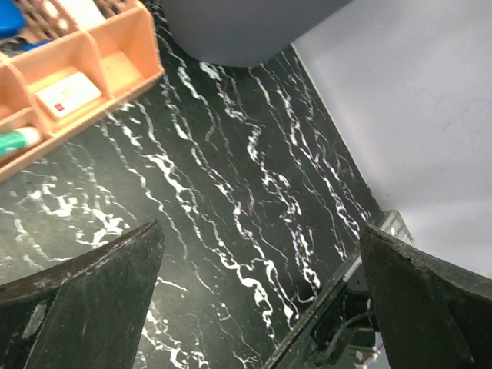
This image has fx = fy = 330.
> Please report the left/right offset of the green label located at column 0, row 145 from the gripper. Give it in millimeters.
229 to the left
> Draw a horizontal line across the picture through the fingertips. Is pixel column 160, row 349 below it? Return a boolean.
true
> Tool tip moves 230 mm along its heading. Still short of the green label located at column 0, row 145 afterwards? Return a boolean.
false
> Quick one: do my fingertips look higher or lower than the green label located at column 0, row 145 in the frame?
lower
